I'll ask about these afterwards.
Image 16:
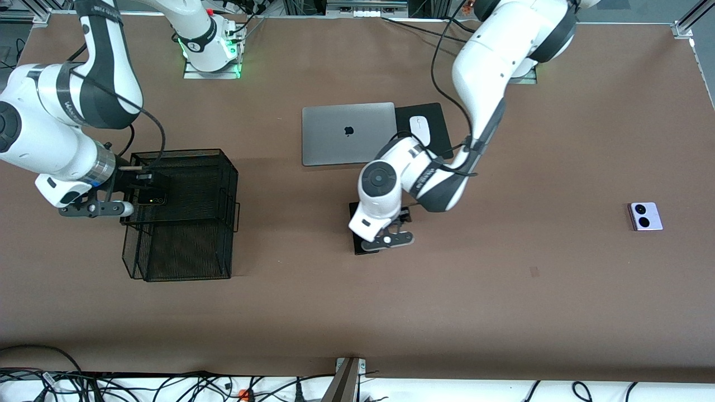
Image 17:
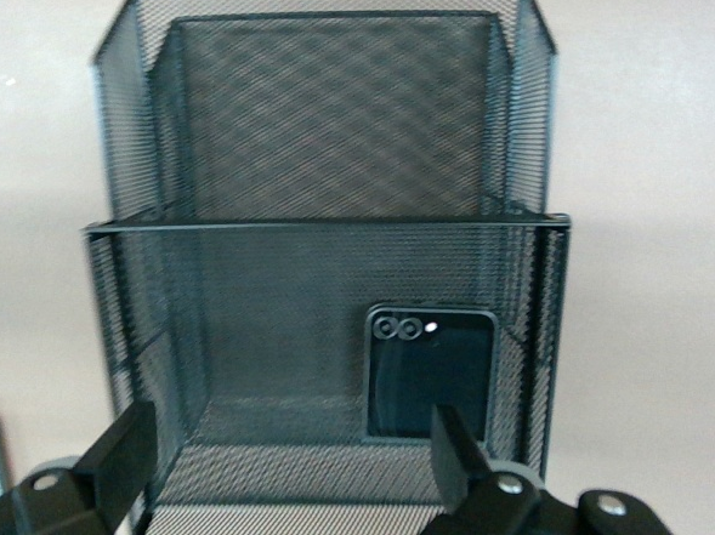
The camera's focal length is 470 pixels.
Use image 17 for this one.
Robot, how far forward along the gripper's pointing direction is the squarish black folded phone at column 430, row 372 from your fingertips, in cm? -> ~9.9 centimeters
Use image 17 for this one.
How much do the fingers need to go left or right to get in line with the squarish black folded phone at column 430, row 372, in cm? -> 6.9 centimeters to the right
